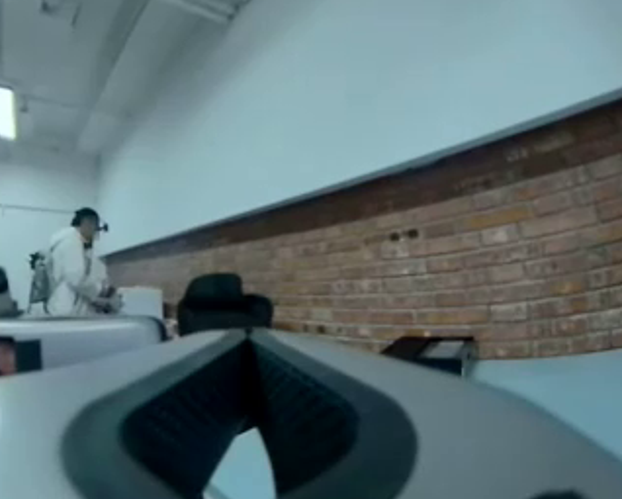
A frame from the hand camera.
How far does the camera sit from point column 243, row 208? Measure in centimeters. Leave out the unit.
139.4
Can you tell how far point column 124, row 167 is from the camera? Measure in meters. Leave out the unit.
2.660
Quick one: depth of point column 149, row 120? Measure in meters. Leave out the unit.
2.232
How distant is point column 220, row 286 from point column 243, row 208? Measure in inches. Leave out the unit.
15.6
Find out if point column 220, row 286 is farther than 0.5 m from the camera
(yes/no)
yes
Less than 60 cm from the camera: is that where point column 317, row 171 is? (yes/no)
no
